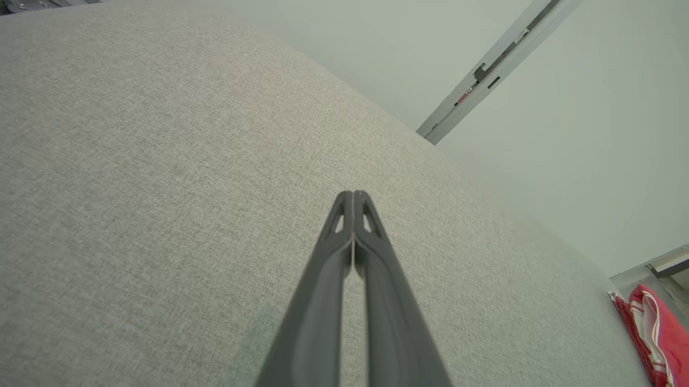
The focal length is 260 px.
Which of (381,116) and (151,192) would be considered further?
(381,116)

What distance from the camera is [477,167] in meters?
0.80

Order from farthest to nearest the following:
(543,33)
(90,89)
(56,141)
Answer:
(543,33) → (90,89) → (56,141)

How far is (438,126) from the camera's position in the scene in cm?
75.2

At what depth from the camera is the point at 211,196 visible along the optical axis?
6.93 inches

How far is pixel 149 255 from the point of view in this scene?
0.14 meters

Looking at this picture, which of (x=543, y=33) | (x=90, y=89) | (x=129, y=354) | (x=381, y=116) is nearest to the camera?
(x=129, y=354)

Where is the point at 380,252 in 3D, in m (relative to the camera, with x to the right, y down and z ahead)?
(0.010, 0.019, 0.073)

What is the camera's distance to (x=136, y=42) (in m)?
0.23

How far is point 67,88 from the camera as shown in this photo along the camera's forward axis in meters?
0.17

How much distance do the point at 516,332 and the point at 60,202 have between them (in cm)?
36.4

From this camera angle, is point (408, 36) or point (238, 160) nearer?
point (238, 160)

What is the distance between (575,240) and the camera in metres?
0.91

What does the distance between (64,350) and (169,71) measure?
0.707 feet

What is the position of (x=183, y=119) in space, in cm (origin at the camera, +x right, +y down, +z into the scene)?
(-12.6, -5.2, 20.3)

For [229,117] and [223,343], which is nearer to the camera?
[223,343]

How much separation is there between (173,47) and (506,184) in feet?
2.94

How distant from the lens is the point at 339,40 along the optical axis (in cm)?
65.7

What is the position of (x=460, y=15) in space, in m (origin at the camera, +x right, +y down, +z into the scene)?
(0.263, -0.385, 0.584)

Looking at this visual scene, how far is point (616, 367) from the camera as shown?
0.31m

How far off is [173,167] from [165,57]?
135mm

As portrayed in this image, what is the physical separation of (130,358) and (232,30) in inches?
14.57

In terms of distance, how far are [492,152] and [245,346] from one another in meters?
0.82
